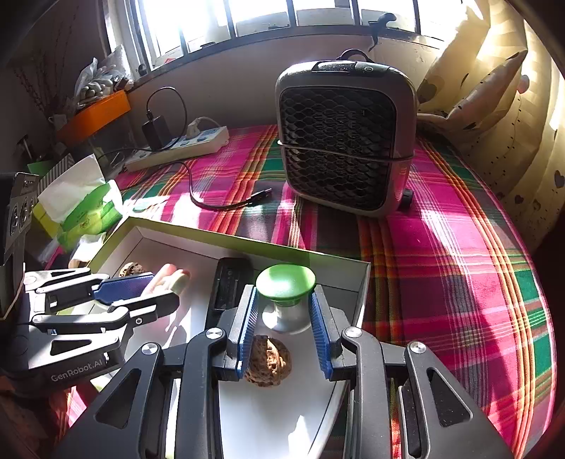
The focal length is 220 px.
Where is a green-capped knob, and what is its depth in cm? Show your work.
Pixel: (283, 284)
Edges: (256, 281), (313, 288)
Apparent size = sqrt((313 - 256)^2 + (288 - 281)^2) = 57 px
Actual size ≈ 3.4 cm
Distance from the camera = focal length * actual size / apparent size = 220 * 3.4 / 57 = 13.1 cm
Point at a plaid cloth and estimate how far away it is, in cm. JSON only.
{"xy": [454, 281], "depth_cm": 13.0}
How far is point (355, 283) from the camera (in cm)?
13.4
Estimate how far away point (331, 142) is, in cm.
15.2
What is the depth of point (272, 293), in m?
0.117
